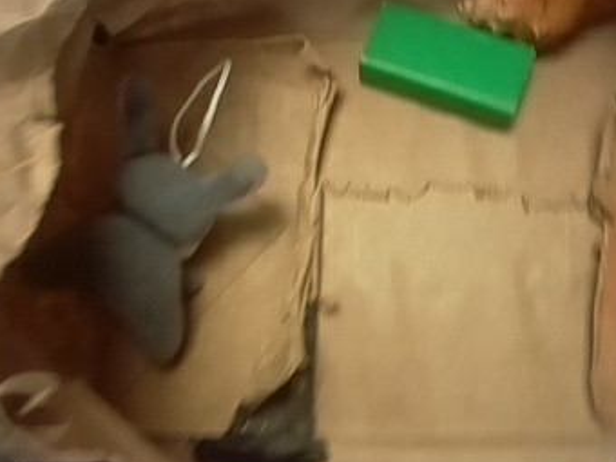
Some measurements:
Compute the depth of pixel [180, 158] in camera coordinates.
23.5 cm.
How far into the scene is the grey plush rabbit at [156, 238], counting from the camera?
20.5 cm.
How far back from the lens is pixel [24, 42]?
14.5 cm.
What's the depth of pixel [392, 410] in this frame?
21.4 cm.
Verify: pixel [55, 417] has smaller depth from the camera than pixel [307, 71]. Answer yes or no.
Yes.
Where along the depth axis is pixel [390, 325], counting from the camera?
22.1 cm.
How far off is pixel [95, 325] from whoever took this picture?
22.7 cm.
